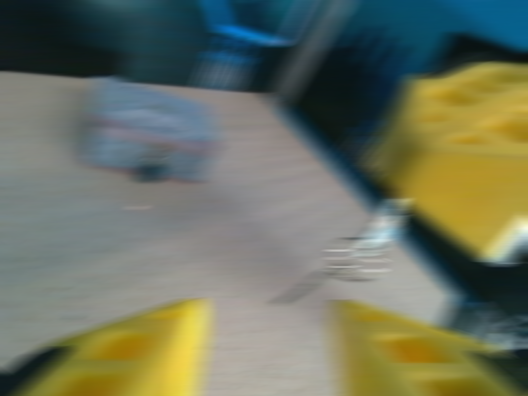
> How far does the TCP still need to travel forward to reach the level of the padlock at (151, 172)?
361 mm
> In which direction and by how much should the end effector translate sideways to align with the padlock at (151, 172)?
171 mm to the left
